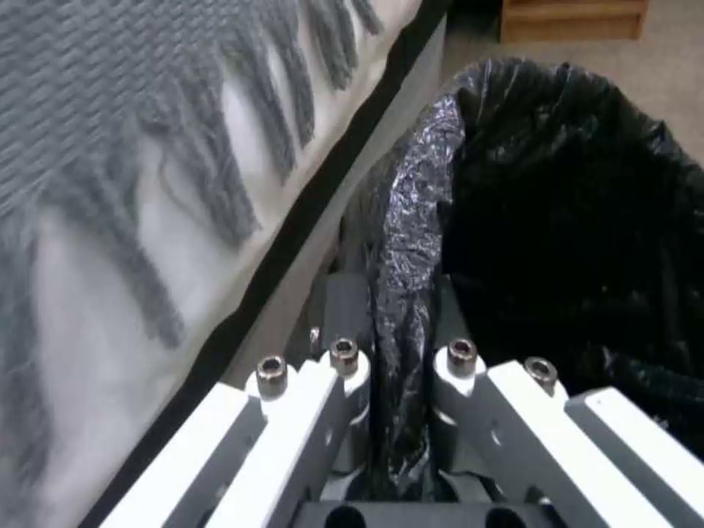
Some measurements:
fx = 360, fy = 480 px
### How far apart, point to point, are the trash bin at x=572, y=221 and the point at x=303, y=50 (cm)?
24.0 centimetres

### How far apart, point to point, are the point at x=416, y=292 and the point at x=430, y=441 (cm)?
3.0 centimetres

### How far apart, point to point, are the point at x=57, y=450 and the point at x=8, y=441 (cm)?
2.1 centimetres

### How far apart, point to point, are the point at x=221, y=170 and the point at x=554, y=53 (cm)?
119.8 centimetres

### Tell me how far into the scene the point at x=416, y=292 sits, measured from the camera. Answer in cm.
10.1 centimetres

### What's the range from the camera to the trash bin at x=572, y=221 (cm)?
19.0 centimetres

